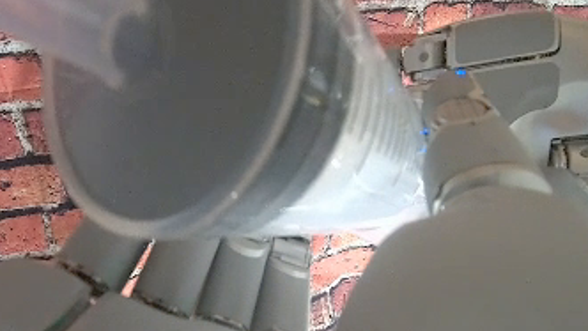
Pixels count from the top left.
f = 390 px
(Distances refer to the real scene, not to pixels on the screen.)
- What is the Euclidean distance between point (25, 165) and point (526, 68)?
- 604 millimeters.
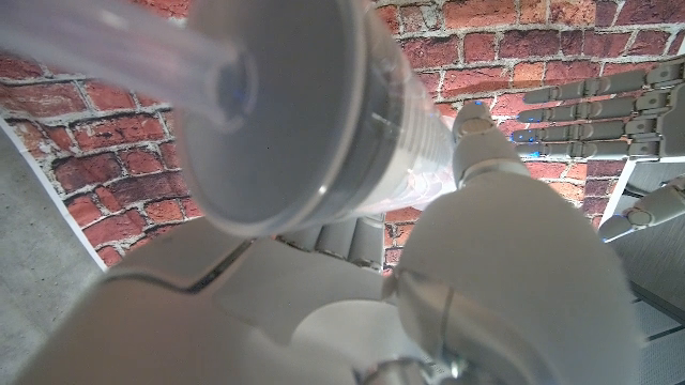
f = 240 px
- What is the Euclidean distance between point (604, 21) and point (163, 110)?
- 1154 millimeters.
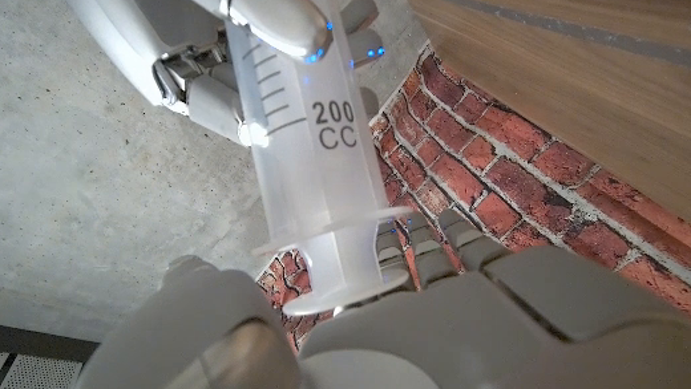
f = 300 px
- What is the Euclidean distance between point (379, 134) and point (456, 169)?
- 239 millimeters.
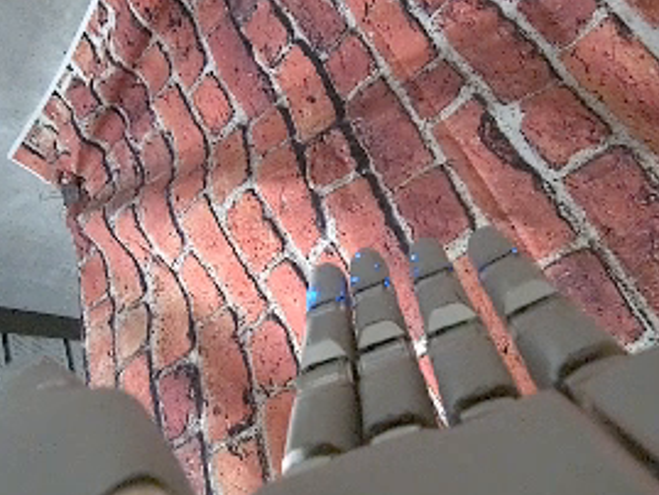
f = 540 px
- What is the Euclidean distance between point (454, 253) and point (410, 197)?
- 79 millimeters.
